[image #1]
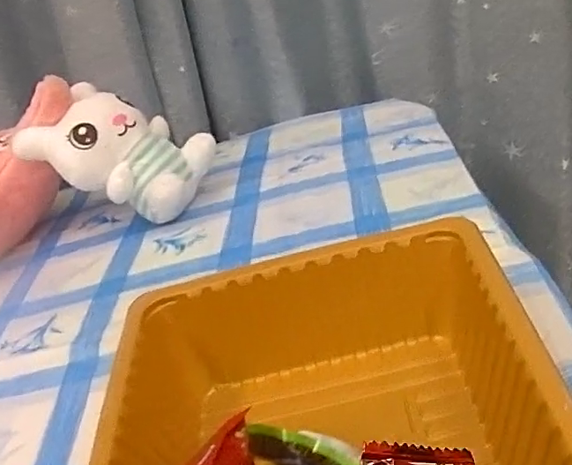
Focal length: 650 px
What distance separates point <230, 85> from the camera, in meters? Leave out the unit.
0.839
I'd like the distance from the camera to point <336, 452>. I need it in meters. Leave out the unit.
0.280
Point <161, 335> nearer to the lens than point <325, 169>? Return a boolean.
True
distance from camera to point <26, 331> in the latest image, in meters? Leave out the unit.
0.533
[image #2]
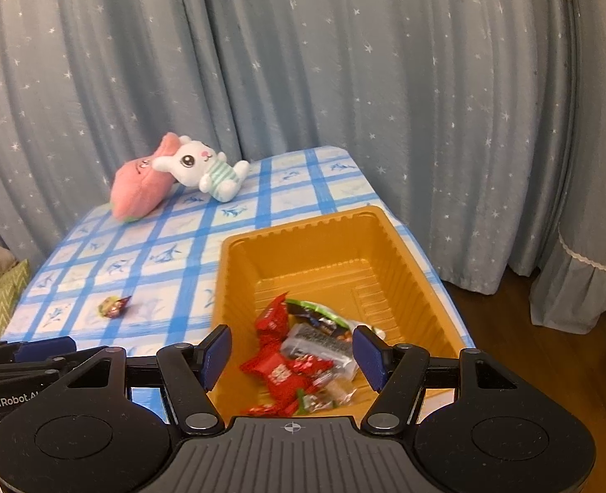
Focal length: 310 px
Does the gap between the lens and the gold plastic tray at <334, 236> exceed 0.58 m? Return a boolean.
False
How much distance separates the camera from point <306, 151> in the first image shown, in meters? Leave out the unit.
0.715
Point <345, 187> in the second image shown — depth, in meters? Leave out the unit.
0.583
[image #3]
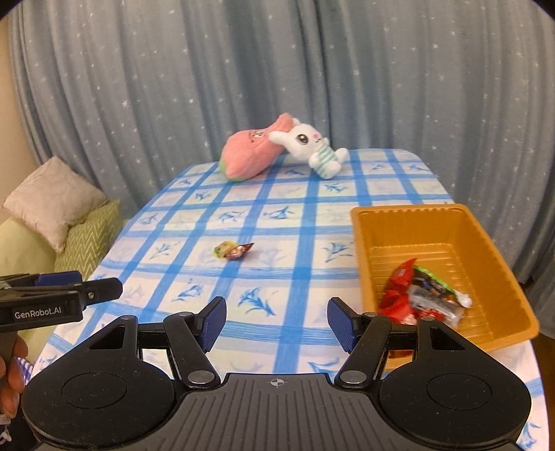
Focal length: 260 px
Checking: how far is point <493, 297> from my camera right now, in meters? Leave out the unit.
0.245
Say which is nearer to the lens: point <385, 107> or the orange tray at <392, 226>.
orange tray at <392, 226>
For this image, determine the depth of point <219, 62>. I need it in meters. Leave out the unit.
0.691
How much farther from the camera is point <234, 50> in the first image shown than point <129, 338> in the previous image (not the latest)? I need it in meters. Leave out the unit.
0.452
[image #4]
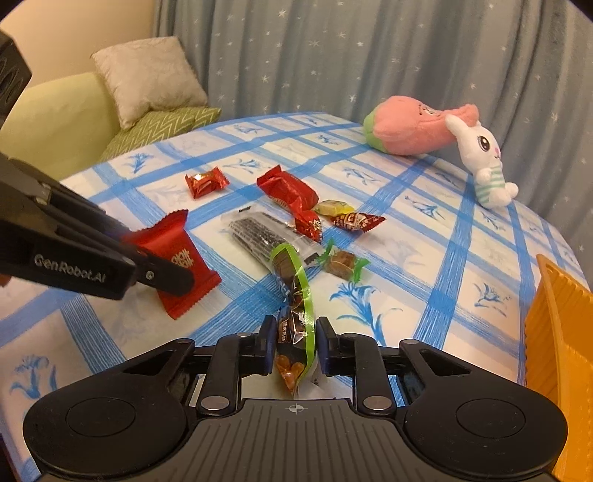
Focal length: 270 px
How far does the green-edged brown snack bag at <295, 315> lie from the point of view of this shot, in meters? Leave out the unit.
0.131
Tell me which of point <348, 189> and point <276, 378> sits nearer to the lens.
point <276, 378>
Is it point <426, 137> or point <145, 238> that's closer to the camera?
point <145, 238>
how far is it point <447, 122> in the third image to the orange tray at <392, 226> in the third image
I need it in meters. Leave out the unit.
0.603
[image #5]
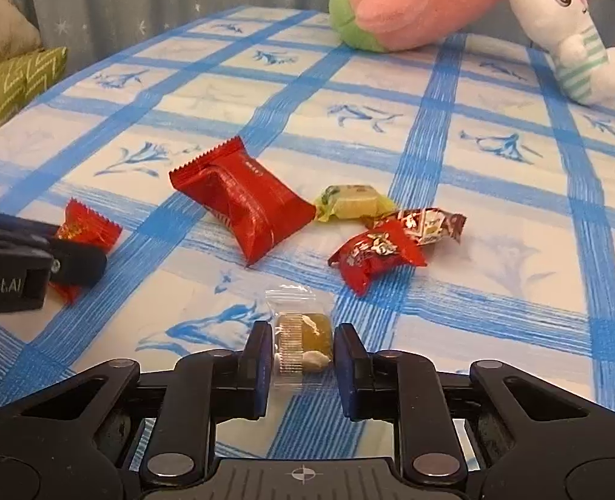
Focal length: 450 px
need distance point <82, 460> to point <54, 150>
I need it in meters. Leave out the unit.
0.298
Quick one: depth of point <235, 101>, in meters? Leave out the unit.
0.347
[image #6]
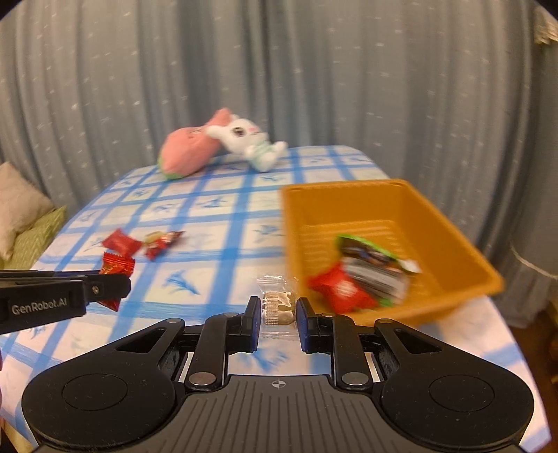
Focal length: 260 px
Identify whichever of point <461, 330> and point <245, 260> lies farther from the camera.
point <245, 260>
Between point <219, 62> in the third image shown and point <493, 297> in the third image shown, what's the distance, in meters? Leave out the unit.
0.921
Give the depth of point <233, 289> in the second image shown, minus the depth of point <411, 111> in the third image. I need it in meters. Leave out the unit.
-0.362
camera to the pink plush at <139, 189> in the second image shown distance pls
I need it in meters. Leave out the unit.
0.589
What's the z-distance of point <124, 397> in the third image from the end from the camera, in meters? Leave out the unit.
0.052
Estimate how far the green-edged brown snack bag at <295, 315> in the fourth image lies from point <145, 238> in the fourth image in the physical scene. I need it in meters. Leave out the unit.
0.099
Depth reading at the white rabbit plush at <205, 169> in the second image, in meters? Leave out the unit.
0.581
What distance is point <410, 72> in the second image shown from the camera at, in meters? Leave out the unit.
0.735
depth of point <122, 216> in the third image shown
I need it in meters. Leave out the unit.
1.085
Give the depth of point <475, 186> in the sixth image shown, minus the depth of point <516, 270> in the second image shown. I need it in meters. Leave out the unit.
-0.339
